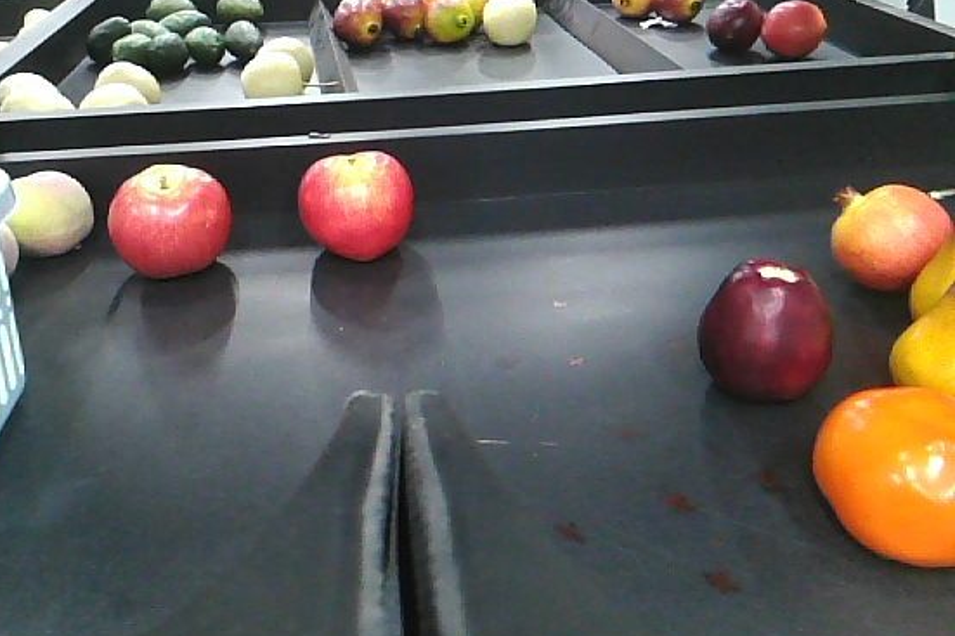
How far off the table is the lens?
roughly 34.5 centimeters

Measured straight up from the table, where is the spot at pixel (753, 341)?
roughly 5.4 centimeters

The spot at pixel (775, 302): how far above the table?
roughly 7.6 centimeters

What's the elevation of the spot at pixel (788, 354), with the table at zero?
roughly 4.8 centimeters

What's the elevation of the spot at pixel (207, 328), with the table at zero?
roughly 0.0 centimeters

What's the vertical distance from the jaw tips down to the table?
roughly 26.5 centimeters

